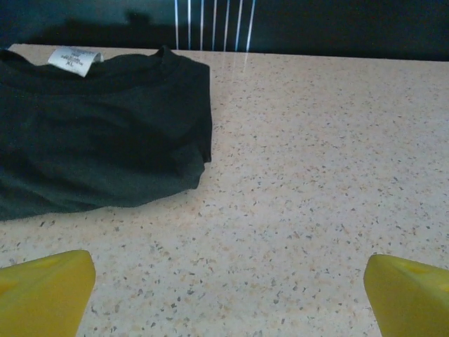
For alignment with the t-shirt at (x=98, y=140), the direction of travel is left.
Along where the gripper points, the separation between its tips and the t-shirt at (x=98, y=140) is 11.5 cm.
